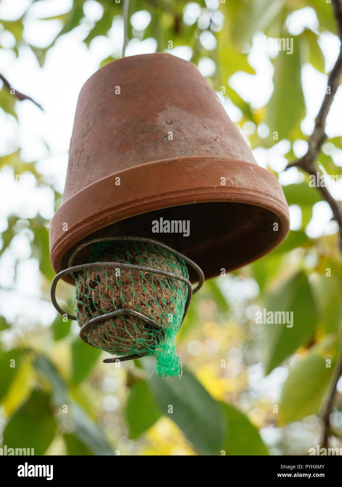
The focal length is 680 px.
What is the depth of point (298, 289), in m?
0.66
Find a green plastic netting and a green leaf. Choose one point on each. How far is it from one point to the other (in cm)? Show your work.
Green plastic netting: pixel (136, 298), depth ≈ 34.3 cm
Green leaf: pixel (286, 94), depth ≈ 60.7 cm
Offset across the image ≈ 20.2 cm
Depth offset = 60.7 − 34.3 = 26.4 cm
Distance = √(offset across the image² + depth offset²) = √(20.2² + 26.4²) = 33.2 cm
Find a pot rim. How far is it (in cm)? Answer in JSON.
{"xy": [162, 197], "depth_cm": 31.9}
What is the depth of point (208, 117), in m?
0.38
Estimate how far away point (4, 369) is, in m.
0.63
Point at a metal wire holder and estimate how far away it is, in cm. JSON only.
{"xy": [128, 267], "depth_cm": 33.2}
